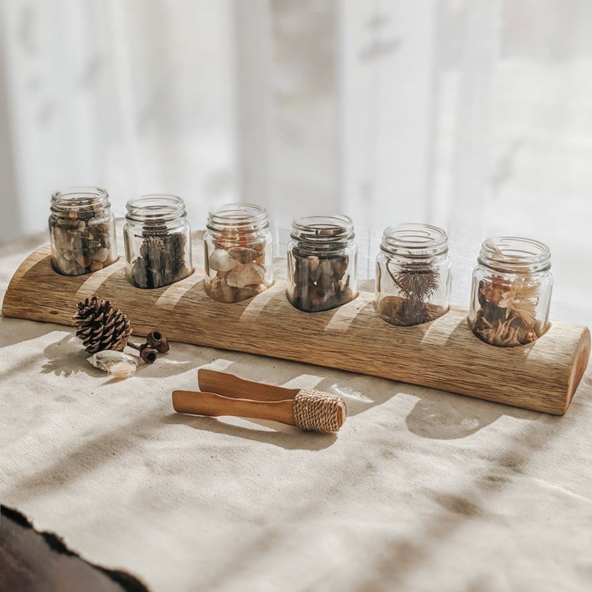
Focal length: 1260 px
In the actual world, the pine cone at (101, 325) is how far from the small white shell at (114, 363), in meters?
roughly 0.036m
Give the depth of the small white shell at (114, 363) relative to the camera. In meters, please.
roughly 0.886m
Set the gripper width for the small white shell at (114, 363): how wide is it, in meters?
roughly 0.018m
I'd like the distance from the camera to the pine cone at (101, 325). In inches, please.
roughly 35.7in
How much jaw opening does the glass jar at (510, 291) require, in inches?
roughly 2.1in
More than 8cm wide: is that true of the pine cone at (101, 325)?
no
